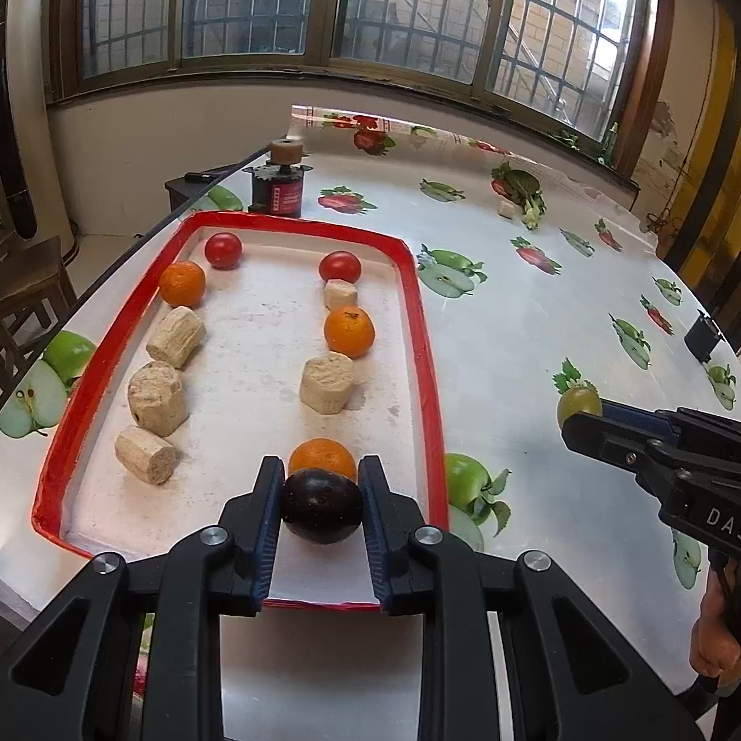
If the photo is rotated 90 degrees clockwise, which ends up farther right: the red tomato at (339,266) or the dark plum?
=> The red tomato.
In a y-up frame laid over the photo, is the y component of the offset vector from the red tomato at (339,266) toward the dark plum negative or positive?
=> Negative.
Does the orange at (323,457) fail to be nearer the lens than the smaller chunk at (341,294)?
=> No.
